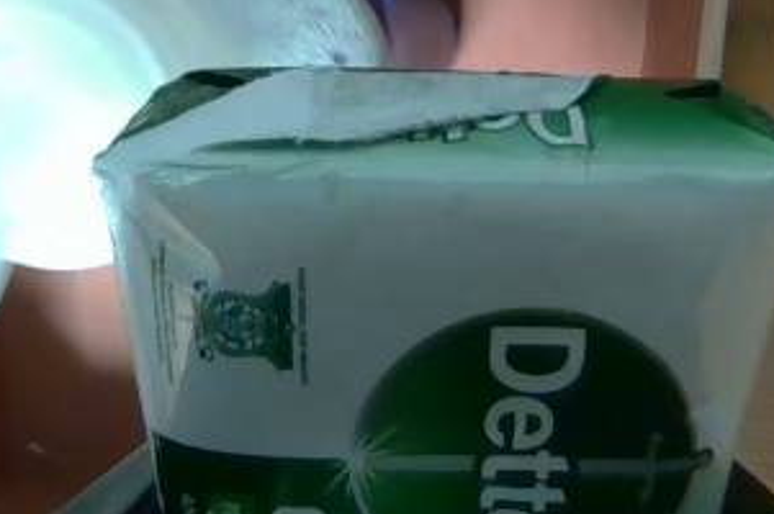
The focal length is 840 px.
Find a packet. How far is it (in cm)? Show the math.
Location: (451, 260)
Opposite edges: (137, 363), (757, 363)
Size in the image = 757 - 137 = 620 px
Physical size ≈ 4.8 cm
Depth = focal length * physical size / size in the image = 840 * 4.8 / 620 = 6.5 cm
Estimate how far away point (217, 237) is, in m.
0.060
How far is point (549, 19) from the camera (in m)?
0.216
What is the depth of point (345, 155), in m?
0.060
